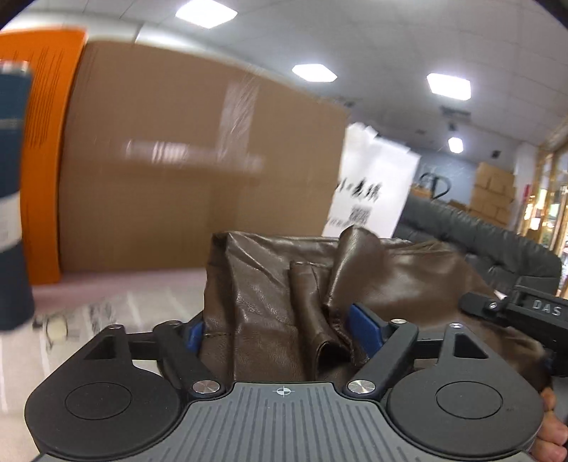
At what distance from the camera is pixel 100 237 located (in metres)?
0.240

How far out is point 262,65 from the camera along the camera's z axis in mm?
3862

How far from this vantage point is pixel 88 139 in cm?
19.8

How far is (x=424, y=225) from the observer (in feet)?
4.680

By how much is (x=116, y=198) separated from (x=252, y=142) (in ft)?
0.606

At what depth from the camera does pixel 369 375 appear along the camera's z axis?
6.5cm

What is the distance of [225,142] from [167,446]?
1.055 feet

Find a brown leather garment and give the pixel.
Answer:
(284, 295)

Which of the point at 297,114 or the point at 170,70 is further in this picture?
the point at 297,114

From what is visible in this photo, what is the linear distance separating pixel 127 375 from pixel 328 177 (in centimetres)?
43.1

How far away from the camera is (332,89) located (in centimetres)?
431.3

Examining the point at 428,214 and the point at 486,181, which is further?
the point at 486,181

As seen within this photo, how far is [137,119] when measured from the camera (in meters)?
0.228

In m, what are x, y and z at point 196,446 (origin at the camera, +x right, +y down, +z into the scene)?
(-0.018, 0.040, 0.039)

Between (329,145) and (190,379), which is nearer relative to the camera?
(190,379)

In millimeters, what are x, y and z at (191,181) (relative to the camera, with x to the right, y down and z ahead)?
(-114, -76, 297)

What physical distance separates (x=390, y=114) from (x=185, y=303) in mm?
5505

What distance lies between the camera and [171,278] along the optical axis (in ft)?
0.885
